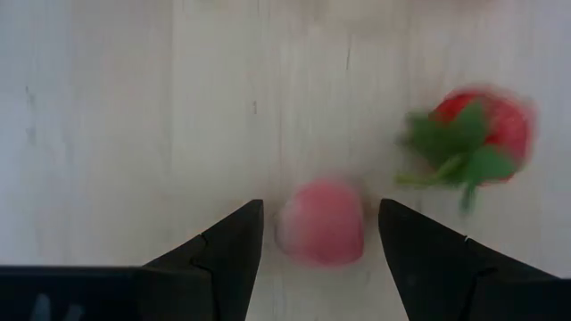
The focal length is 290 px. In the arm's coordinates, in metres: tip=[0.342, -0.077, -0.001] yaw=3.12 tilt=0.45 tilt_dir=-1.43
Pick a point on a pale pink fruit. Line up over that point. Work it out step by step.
Pale pink fruit: pixel (322, 234)
Going straight down, the gripper lands at: (314, 213)
Offset right in the picture ~ 0.002 m
Offset up in the picture ~ -0.005 m
Picture right, in the arm's axes = (cos(yaw), sin(yaw)) = (cos(3.12), sin(3.12)) = (-1.000, 0.022)
Picture up, in the arm's axes = (-sin(yaw), cos(yaw)) = (-0.022, -1.000)
Move = offset right * picture right + offset up * picture up = 0.002 * (-1.000, 0.022) + (-0.005) * (-0.022, -1.000) = (-0.002, 0.005) m
New position = tip + move = (0.342, -0.077) + (-0.002, 0.005) = (0.340, -0.072) m
Distance to move = sqrt((-0.002)**2 + 0.005**2) = 0.005 m
Lined up before moving (within 0.02 m)? 0.005 < 0.02, so yes
